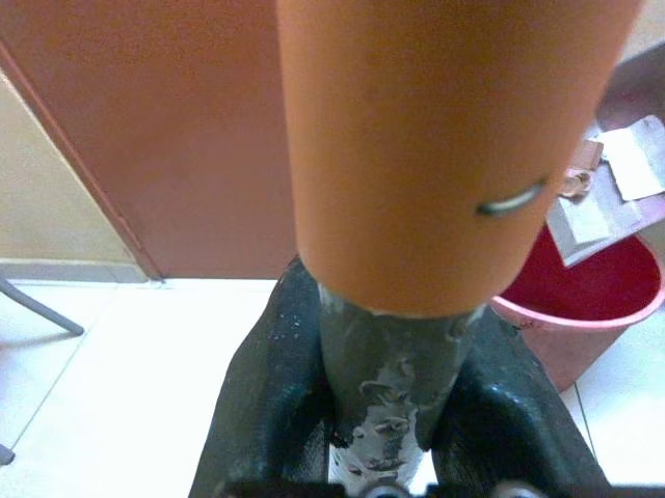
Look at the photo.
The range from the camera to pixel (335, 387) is 6 cm.
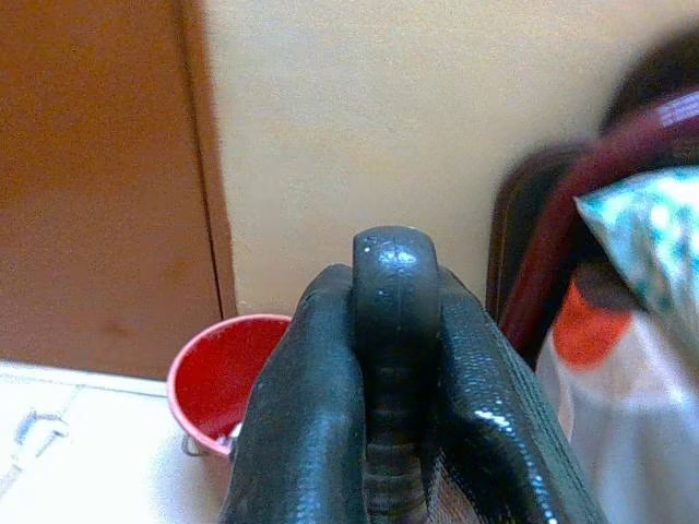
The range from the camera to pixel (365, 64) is 59 cm.
